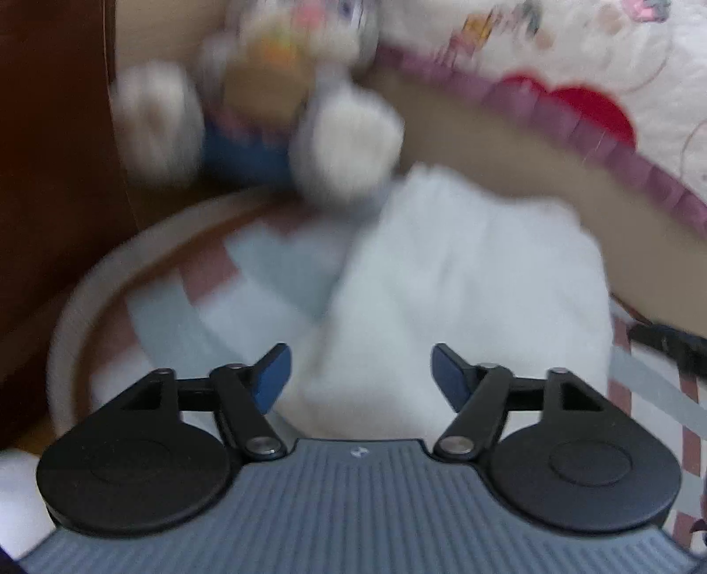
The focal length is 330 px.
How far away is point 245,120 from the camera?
0.28 metres

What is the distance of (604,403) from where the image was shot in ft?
0.22

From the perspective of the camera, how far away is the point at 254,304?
288 millimetres

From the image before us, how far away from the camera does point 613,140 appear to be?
295 mm

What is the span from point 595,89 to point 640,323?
13.07 inches

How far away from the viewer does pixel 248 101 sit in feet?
0.87

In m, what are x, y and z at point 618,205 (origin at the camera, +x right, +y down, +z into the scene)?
(0.352, -0.101, 0.337)

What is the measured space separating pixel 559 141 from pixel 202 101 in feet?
1.38

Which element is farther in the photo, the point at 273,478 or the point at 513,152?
the point at 513,152

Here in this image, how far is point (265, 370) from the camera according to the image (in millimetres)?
104

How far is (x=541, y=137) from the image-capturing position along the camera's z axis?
1.160ft

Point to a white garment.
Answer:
[464,273]

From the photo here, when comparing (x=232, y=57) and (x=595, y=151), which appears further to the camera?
(x=595, y=151)

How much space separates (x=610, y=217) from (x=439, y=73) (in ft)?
1.00

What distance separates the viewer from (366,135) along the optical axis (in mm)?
305

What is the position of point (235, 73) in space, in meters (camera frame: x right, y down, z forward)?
(-0.112, -0.190, 0.249)

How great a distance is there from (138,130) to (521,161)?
44.8 centimetres

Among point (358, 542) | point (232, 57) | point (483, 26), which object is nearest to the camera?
point (358, 542)

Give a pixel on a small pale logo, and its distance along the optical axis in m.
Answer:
(356, 452), 0.060 m
